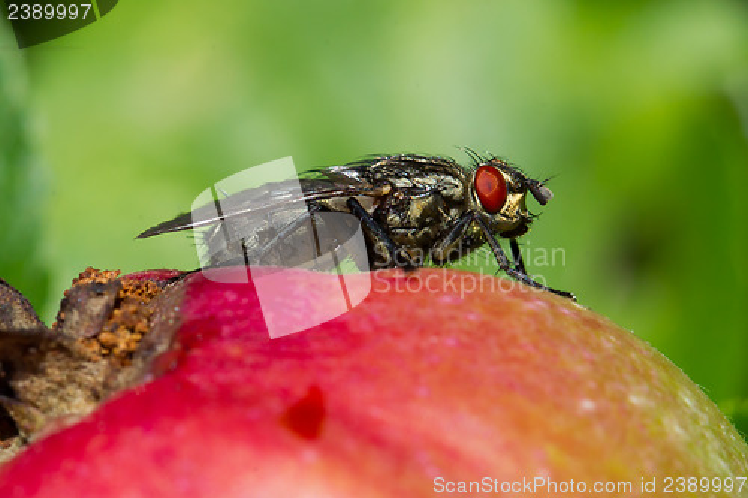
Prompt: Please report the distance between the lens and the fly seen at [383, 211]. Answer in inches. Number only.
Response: 1.4

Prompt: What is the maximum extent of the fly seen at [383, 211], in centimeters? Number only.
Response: 1.2

